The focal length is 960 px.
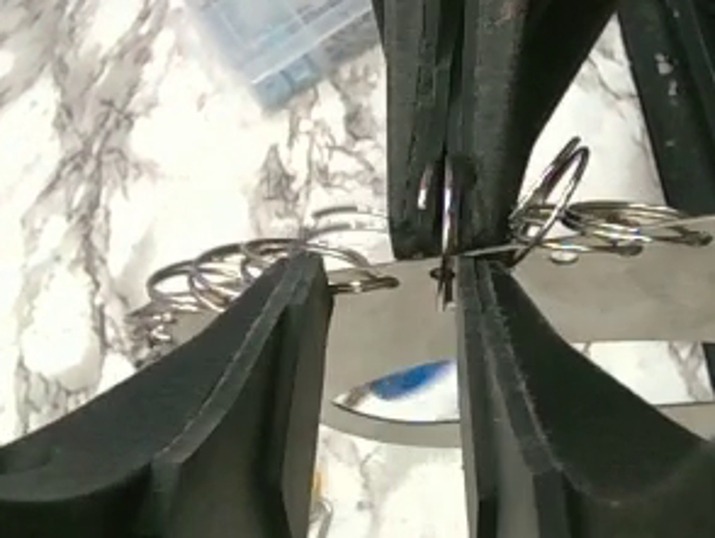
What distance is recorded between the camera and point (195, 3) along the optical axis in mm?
574

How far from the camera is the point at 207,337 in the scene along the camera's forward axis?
111mm

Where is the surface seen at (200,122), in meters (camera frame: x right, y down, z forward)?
(-0.095, -0.090, 0.586)

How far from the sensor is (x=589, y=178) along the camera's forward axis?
1.569ft

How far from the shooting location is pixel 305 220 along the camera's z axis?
52.5cm

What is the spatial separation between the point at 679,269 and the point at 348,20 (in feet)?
1.339

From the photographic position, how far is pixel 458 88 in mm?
148

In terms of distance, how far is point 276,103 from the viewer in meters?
0.572

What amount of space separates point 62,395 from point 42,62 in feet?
0.850

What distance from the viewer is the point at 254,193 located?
54.6 cm

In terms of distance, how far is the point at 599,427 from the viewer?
82 millimetres

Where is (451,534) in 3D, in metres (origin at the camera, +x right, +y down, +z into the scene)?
(0.041, 0.113, 0.420)

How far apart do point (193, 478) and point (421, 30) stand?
0.291ft

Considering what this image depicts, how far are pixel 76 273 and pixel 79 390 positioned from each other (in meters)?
0.074

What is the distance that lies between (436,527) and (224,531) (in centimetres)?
35.5

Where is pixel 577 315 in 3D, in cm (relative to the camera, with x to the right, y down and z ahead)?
(4.0, 0.8, 17.1)

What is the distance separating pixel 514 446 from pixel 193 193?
0.496 meters

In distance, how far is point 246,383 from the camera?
0.319 feet
